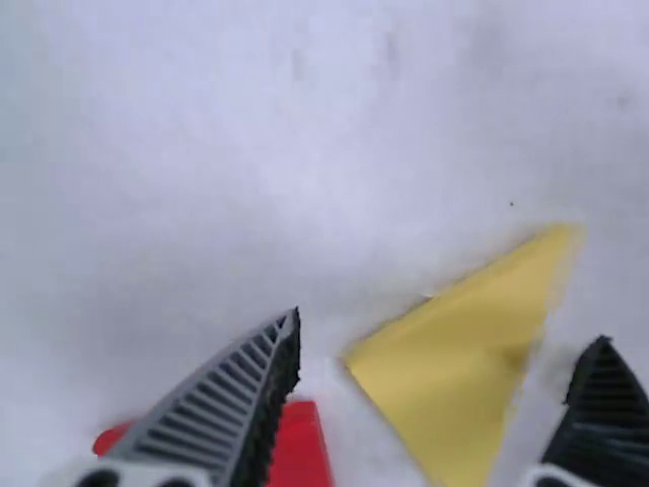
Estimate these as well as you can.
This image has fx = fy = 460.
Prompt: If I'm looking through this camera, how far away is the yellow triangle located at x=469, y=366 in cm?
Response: Around 13.3 centimeters

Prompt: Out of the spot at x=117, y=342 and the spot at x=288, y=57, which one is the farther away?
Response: The spot at x=117, y=342

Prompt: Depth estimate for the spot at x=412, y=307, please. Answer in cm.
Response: Around 12.7 centimeters

